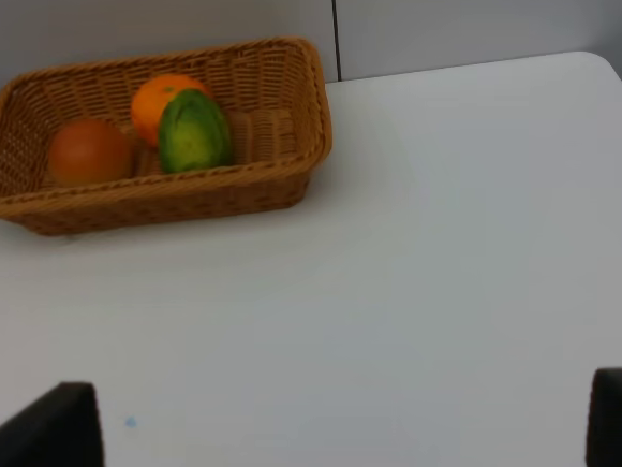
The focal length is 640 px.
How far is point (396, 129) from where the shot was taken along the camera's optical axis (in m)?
0.623

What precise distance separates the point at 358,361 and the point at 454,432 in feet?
0.260

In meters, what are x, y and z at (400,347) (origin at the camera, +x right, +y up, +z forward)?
(0.062, -0.079, 0.446)

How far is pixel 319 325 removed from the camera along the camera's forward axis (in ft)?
1.532

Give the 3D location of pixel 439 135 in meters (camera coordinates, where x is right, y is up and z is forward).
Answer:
(0.120, 0.092, 0.607)

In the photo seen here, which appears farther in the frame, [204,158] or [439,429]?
[204,158]

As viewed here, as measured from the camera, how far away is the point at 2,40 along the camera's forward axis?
0.633 metres

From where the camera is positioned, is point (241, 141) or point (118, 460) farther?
point (241, 141)

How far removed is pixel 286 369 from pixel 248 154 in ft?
0.760

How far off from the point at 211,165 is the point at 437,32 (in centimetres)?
28.2

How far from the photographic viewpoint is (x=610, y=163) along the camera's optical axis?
0.554m

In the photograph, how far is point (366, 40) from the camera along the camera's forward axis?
2.147ft

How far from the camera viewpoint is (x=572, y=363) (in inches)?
16.64

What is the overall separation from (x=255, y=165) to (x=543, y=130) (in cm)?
27.6

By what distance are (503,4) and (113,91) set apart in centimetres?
38.9

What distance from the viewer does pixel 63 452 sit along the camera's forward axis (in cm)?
10.4

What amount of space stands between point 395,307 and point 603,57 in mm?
403

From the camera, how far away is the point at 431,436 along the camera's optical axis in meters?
0.398

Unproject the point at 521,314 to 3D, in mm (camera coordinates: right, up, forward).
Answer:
(149, -57, 455)

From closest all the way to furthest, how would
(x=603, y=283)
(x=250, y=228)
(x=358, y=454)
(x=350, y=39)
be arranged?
(x=358, y=454), (x=603, y=283), (x=250, y=228), (x=350, y=39)

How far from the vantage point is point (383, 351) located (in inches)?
17.52

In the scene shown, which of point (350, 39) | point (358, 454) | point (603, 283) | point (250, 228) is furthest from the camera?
point (350, 39)

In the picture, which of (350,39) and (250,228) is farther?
(350,39)
